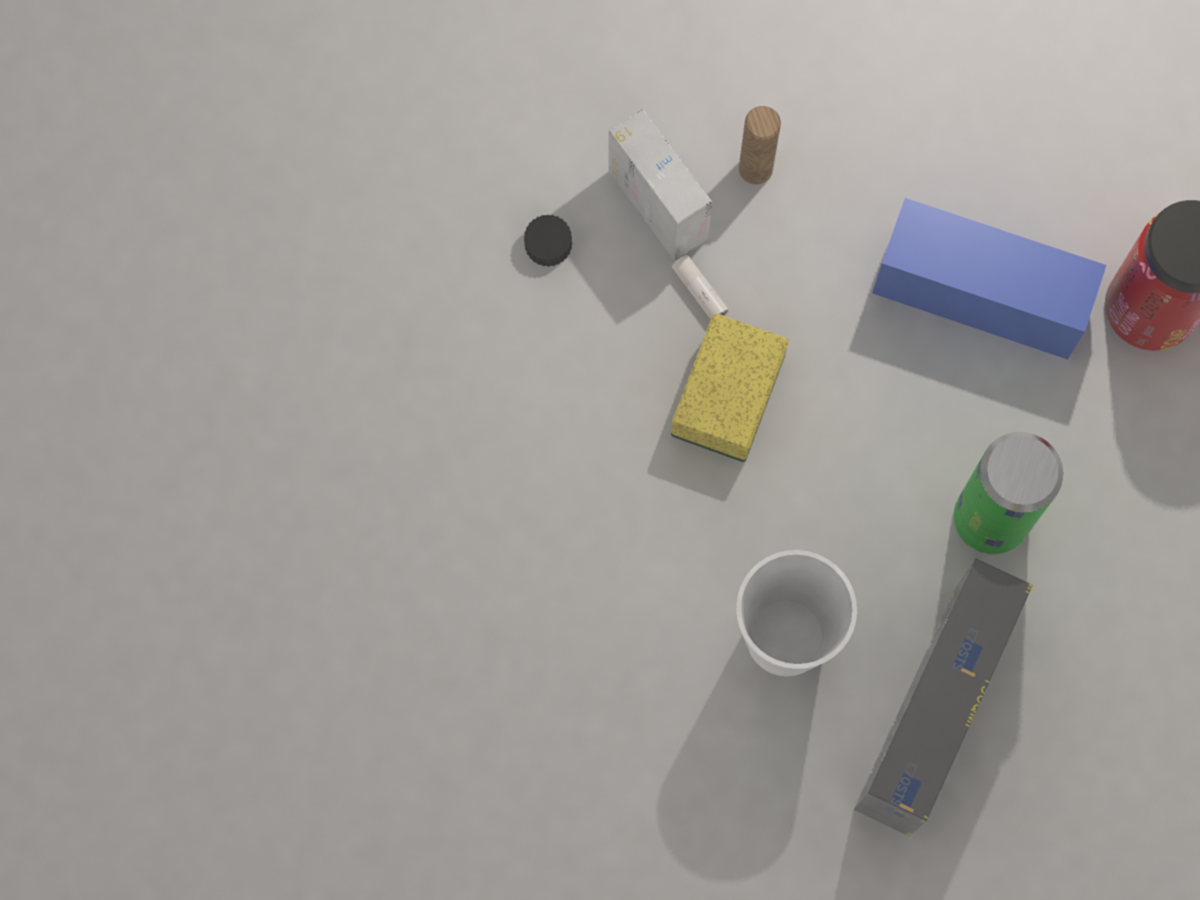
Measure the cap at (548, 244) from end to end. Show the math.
Physical span: about 3.8 cm
Edge pixels: (548, 214), (548, 266)
Apparent span = 266 - 214 = 52 px
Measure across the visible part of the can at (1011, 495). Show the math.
Physical span: about 5.1 cm
Edge pixels: (974, 471), (1040, 515)
Apparent span = sqrt((1040 - 974)^2 + (515 - 471)^2) = 79 px
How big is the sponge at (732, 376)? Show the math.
Physical span: about 9.0 cm
Edge pixels: (706, 448), (751, 326)
Apparent span = sqrt((751 - 706)^2 + (448 - 326)^2) = 130 px
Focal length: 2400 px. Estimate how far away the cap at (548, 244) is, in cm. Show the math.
Depth = focal length * physical span / apparent span = 2400 * 3.8 / 52 = 175.4 cm
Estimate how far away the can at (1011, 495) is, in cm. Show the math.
Depth = focal length * physical span / apparent span = 2400 * 5.1 / 79 = 154.9 cm
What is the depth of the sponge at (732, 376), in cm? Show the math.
Depth = focal length * physical span / apparent span = 2400 * 9.0 / 130 = 166.2 cm
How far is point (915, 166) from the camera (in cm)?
172.6
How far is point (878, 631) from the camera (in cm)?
163.9
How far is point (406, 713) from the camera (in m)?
1.627
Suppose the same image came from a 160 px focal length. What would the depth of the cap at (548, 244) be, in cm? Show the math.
Depth = focal length * physical span / apparent span = 160 * 3.8 / 52 = 11.7 cm
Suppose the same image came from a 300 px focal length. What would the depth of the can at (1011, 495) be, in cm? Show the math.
Depth = focal length * physical span / apparent span = 300 * 5.1 / 79 = 19.4 cm
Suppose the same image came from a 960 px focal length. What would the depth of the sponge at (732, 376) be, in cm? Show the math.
Depth = focal length * physical span / apparent span = 960 * 9.0 / 130 = 66.5 cm
